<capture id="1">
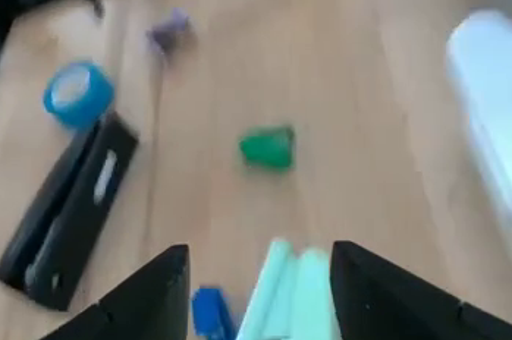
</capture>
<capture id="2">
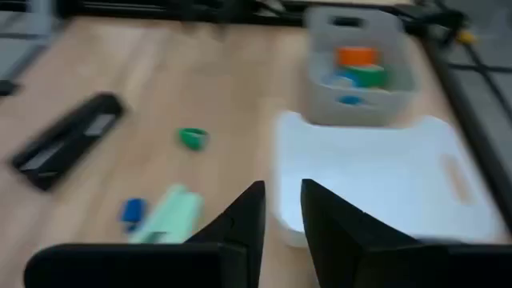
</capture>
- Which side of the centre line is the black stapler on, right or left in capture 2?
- left
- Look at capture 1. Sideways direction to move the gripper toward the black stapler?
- left
